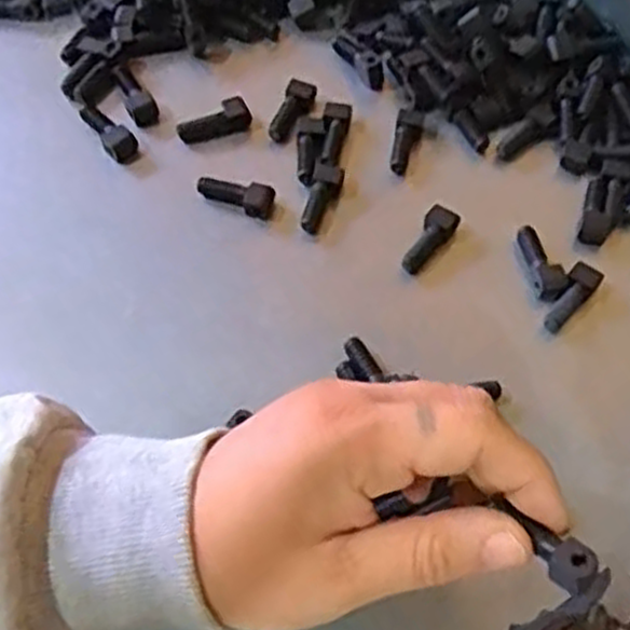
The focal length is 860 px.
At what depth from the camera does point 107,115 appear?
428 mm

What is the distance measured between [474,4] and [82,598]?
34.5 centimetres

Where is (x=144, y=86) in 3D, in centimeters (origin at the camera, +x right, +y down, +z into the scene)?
(-8.4, -11.0, 43.8)

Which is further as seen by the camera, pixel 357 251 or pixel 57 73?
pixel 57 73

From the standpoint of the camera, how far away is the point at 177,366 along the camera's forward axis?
0.364 m

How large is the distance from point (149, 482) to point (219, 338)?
128mm

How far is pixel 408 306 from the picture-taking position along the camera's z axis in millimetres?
381

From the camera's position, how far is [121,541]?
9.53 inches

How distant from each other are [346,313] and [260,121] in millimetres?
111

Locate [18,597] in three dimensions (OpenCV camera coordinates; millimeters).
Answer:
(-85, 82, 241)

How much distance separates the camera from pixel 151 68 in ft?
1.476

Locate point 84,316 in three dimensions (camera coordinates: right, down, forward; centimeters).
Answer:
(-9.8, 0.2, 36.8)

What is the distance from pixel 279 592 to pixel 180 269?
18.4cm

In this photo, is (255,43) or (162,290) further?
(255,43)

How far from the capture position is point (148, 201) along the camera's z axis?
401mm

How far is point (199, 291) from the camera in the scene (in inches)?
14.93

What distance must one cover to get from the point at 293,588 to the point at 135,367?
15.5cm

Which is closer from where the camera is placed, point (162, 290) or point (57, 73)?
point (162, 290)

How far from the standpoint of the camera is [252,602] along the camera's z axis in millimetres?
237

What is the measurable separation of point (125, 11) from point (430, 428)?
1.049 feet

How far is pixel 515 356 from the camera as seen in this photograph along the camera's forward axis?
37.4 cm
